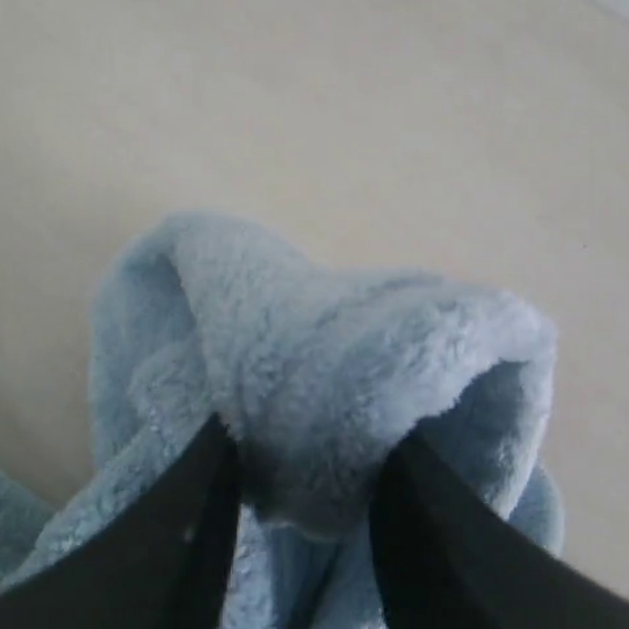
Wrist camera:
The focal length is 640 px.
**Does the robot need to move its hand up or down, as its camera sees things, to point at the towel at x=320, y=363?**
up

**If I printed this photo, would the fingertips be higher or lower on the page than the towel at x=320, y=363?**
lower

